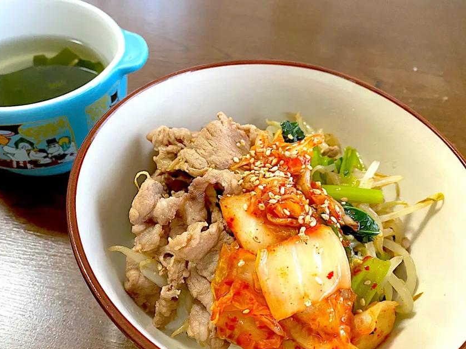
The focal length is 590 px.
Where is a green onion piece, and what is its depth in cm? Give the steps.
Location: (354, 193)
Endpoints: (322, 187), (382, 197)
Size in the image = √((382 - 322)² + (197 - 187)²) = 61 px
Physical size ≈ 2.8 cm
Depth = focal length · physical size / size in the image = 590 · 2.8 / 61 = 27.1 cm
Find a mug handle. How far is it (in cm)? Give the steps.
Location: (133, 53)
Endpoints: (129, 73), (136, 33)
Size in the image = √((136 - 129)² + (73 - 33)²) = 41 px
Physical size ≈ 2.1 cm
Depth = focal length · physical size / size in the image = 590 · 2.1 / 41 = 30.2 cm
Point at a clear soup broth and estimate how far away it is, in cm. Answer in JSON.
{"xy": [25, 72], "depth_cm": 32.8}
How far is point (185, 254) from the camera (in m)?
0.245
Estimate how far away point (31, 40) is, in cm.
33.7
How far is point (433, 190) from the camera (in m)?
0.271
